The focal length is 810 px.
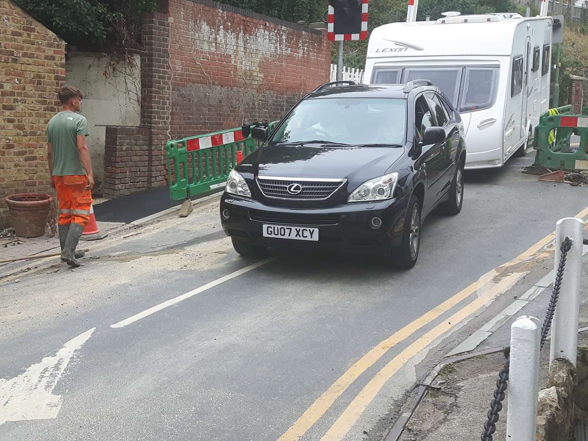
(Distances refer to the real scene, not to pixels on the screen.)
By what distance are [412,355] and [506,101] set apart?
8.48 m

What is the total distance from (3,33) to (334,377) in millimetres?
7472

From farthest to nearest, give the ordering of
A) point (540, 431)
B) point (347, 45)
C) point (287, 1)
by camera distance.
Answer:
point (347, 45) → point (287, 1) → point (540, 431)

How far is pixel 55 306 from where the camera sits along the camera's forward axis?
7.34 m

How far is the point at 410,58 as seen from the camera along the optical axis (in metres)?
14.0

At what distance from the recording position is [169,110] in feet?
46.2

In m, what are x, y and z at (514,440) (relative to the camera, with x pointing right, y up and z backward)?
(0.85, -0.85, -3.15)

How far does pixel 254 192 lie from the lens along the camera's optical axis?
8.15 metres

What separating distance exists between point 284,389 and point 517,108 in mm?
10530

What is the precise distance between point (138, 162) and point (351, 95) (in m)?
5.25

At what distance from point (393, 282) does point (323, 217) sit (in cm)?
96

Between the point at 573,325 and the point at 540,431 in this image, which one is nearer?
the point at 540,431

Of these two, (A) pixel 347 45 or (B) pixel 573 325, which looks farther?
(A) pixel 347 45

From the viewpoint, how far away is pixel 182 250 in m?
9.54

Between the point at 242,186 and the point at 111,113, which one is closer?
the point at 242,186

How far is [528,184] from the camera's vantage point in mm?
13222

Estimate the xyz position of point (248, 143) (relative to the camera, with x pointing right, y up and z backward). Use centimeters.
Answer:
(-77, 131, -1368)

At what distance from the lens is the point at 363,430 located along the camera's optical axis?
4786 millimetres

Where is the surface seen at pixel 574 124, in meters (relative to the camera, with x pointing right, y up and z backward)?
(4.54, 1.55, -13.23)

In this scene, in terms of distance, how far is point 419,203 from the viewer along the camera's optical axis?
8691 millimetres

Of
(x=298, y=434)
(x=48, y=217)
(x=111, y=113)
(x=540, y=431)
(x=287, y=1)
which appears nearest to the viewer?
(x=540, y=431)

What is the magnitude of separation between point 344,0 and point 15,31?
558cm

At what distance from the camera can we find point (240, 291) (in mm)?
7691
